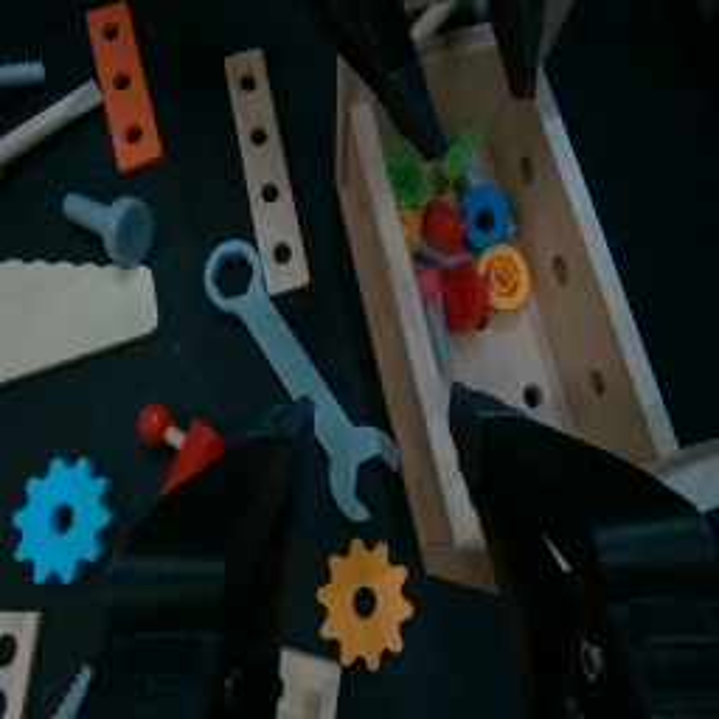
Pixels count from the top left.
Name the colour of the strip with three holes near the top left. Orange
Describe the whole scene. Toy tools and building parts are spread over a dark surface. A wooden box on the right holds small colourful pieces, and black gripper parts reach in from the top and bottom of the view.
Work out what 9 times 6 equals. Nine times six equals 54.
Say how much deeper the yellow gear near (366, 599) sits than the spot at (150, 546). Answer in m. 0.169 meters
Checking: how far is the blue wrench near (296, 352) from my camera right now? Answer in m. 0.255 meters
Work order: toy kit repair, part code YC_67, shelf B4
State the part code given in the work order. YC_67
Is the blue gear near (57, 520) less than 0.44 meters from the camera? (Y/N) Y
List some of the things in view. Wrench, gears, wooden box, bolts, strips with holes
